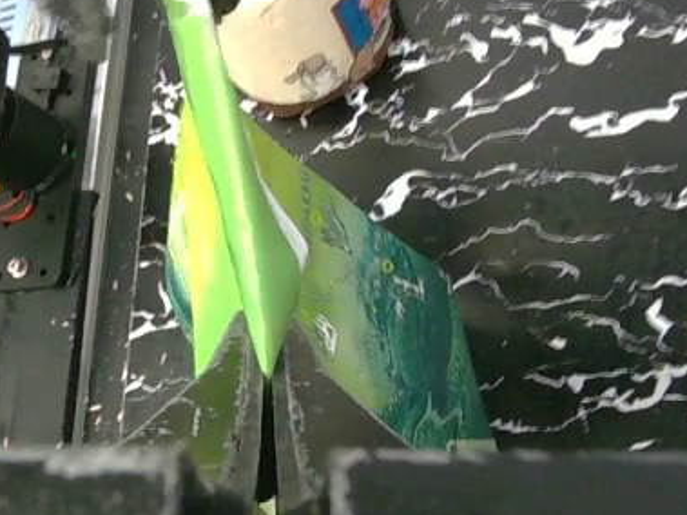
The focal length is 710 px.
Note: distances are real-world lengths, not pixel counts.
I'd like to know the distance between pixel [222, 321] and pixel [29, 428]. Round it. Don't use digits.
thirty-seven centimetres
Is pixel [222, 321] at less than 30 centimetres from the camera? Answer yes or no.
yes
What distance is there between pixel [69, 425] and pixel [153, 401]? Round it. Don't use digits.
seven centimetres
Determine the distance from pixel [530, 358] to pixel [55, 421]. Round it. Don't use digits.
twenty-nine centimetres
